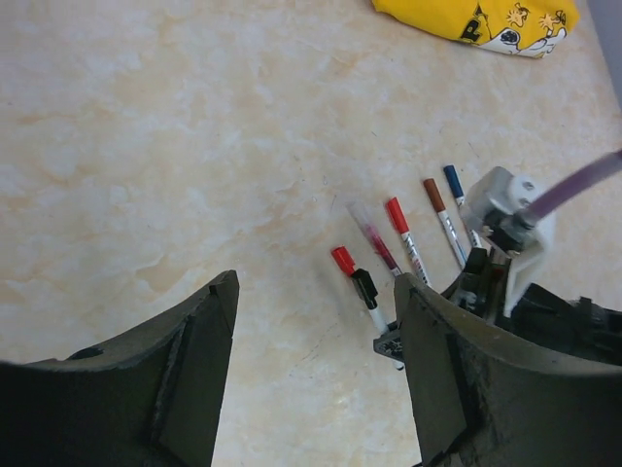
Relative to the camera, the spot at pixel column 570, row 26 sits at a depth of 0.535 m.
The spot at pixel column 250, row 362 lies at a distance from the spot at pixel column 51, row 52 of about 0.327 m.
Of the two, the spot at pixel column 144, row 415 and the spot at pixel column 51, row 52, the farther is the spot at pixel column 51, row 52.
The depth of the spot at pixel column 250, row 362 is 0.347 m.
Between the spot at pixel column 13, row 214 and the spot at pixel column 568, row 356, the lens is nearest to the spot at pixel column 568, row 356.
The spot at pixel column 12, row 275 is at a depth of 0.291 m.
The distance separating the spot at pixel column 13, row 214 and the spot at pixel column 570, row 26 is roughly 0.705 m.
